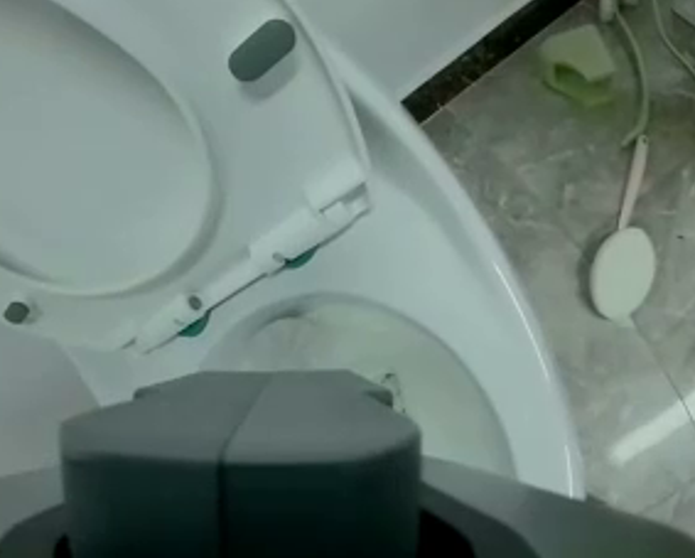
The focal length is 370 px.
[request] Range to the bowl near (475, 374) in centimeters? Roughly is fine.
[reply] 25
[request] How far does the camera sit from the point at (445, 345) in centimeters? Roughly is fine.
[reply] 26
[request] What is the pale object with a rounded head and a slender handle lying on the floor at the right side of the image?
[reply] It appears to be a handheld shower head attached to a hose.
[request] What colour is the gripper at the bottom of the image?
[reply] Dark grey
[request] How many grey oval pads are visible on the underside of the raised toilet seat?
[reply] There are two grey oval pads visible.
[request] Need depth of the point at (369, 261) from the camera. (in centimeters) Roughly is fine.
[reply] 30
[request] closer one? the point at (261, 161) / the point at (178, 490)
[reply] point at (178, 490)
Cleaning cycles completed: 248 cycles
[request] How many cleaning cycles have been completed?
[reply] 248 cycles
